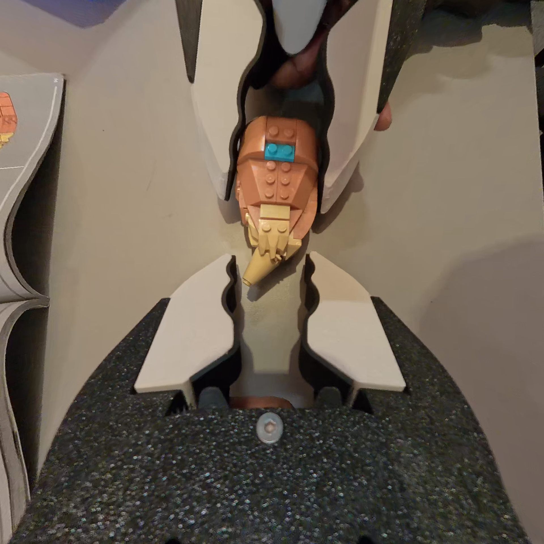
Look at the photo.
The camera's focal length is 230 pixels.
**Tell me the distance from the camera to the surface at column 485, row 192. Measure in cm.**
Around 18 centimetres.

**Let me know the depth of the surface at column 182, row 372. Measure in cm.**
Around 6 centimetres.

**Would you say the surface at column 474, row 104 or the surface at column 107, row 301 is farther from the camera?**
The surface at column 474, row 104.

